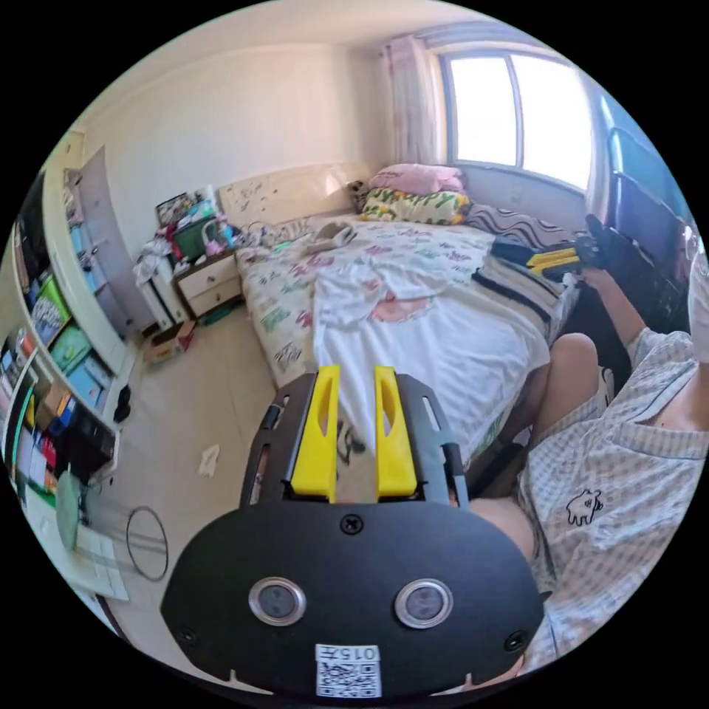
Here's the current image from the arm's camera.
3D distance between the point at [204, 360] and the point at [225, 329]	0.367 m
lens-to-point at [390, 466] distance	0.066 m
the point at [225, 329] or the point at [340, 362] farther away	the point at [225, 329]
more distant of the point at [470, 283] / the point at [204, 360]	the point at [204, 360]
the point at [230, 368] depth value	1.251 m
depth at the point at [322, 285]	0.739 m
